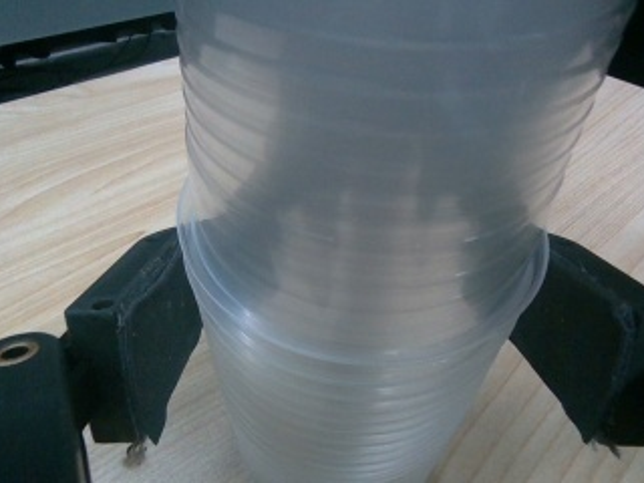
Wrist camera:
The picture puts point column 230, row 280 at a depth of 8.0 cm.
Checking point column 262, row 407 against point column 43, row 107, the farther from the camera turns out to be point column 43, row 107.
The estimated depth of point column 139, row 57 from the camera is 179.9 cm.
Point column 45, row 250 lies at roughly 20.9 cm from the camera.
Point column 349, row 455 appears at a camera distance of 9.2 cm.
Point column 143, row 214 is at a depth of 23.0 cm.
